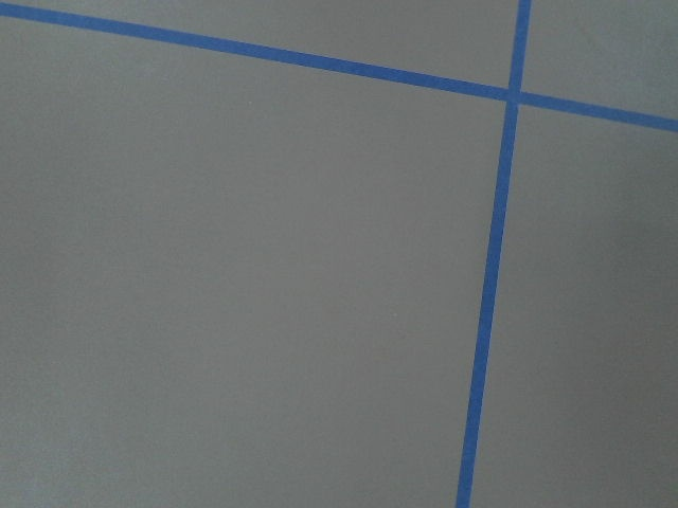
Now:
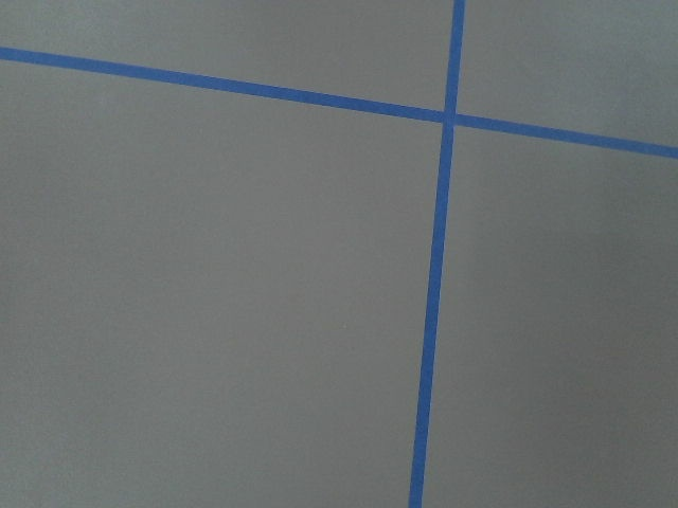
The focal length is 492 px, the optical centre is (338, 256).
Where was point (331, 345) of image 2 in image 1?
[380, 333]
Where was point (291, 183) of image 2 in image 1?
[344, 161]
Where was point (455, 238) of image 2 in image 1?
[515, 225]
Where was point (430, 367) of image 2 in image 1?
[484, 361]
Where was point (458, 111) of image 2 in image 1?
[523, 89]
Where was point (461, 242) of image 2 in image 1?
[521, 230]
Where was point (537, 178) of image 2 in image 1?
[606, 163]
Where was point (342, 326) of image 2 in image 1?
[393, 314]
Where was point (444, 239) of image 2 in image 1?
[503, 226]
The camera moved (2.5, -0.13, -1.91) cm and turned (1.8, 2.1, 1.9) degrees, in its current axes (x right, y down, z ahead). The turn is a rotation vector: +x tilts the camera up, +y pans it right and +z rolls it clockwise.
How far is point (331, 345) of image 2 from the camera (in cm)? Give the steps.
Same point in image 1: (380, 333)
Lens distortion: small
Corrected for the turn = (380, 333) rotated by (-1.8, -2.1, -1.9) degrees = (365, 348)
Shift in x = 365 - 331 = 34 px
Pixels from centre = 365 - 338 = 27 px
Depth = (focal length × move right - pixels from centre × move ahead) / shift = (492 × 2.5 - 27 × (-1.91)) / 34 = (1230 - (-51.57)) / 34 = 1281.57 / 34 = 37.7 cm
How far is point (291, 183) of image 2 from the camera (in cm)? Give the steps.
Same point in image 1: (344, 161)
Lens distortion: small
Corrected for the turn = (344, 161) rotated by (-1.8, -2.1, -1.9) degrees = (323, 177)
Shift in x = 323 - 291 = 32 px
Pixels from centre = 323 - 338 = -15 px
Depth = (focal length × move right - pixels from centre × move ahead) / shift = (492 × 2.5 - (-15) × (-1.91)) / 32 = (1230 - 28.65) / 32 = 1201.35 / 32 = 37.5 cm
